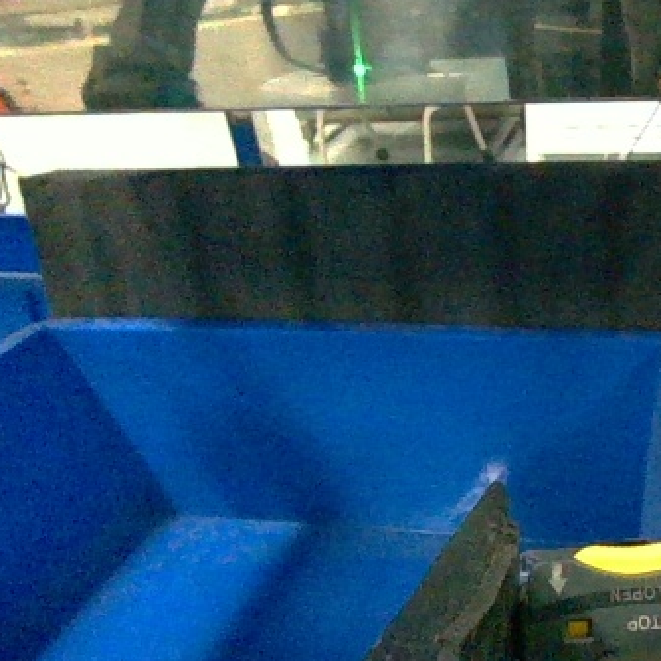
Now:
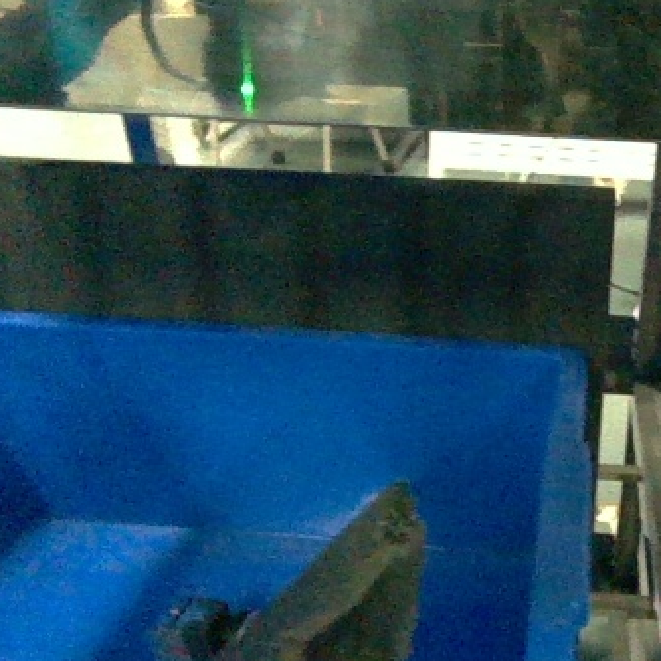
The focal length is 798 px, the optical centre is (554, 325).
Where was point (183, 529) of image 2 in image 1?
[296, 524]
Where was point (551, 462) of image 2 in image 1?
[657, 450]
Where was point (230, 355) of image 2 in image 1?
[332, 352]
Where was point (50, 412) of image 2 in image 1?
[170, 414]
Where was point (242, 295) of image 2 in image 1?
[341, 293]
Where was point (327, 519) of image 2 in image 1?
[434, 512]
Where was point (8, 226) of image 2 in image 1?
[123, 237]
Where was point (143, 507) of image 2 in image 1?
[259, 503]
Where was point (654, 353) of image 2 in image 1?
out of view
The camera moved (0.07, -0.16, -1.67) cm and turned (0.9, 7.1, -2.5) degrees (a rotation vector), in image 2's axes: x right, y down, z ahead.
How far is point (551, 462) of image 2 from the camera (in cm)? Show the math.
Same point in image 1: (657, 450)
Lens distortion: small
Corrected for the turn = (657, 450) rotated by (-0.9, -7.1, 2.5) degrees = (552, 464)
Parallax in y = 464 - 462 = 2 px, too small to triangulate
Depth by eye ~ 40.5 cm
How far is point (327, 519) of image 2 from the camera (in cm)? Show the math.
Same point in image 1: (434, 512)
Lens distortion: small
Corrected for the turn = (434, 512) rotated by (-0.9, -7.1, 2.5) degrees = (321, 523)
Parallax in x = 321 - 327 = -6 px, too small to triangulate
Depth by eye ~ 57.0 cm
